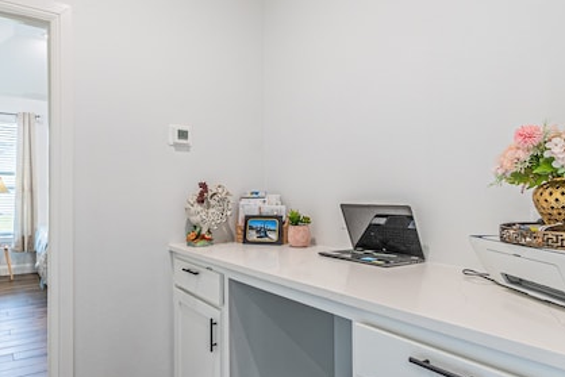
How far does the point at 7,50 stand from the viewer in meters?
4.12

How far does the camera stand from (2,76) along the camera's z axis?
4.58 metres

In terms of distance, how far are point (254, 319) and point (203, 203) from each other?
0.70m

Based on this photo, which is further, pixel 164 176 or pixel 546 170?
pixel 164 176

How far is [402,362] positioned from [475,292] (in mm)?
338

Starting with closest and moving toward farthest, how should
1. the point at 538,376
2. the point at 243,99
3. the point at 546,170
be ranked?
the point at 538,376 → the point at 546,170 → the point at 243,99

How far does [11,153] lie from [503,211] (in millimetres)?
5835

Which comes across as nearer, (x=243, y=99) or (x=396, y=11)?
(x=396, y=11)

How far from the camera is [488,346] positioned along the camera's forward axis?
83 centimetres

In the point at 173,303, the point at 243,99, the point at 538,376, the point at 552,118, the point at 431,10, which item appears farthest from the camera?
the point at 243,99

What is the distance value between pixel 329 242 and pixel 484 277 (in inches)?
34.5

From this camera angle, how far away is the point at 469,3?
1.58 metres

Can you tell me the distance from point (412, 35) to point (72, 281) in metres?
1.89

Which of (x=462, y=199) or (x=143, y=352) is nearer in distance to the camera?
(x=462, y=199)

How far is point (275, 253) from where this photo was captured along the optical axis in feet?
6.17

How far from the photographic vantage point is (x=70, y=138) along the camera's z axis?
171cm

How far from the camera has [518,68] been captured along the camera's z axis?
1.46 metres

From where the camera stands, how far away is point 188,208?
204 centimetres

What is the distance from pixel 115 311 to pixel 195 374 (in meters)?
0.51

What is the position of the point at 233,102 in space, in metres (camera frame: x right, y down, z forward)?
(-0.32, -0.53, 2.35)

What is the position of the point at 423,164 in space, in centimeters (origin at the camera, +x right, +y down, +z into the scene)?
(57, -10, 170)

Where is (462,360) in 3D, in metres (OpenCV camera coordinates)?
(0.37, 0.36, 0.87)

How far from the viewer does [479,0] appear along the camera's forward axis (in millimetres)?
1554
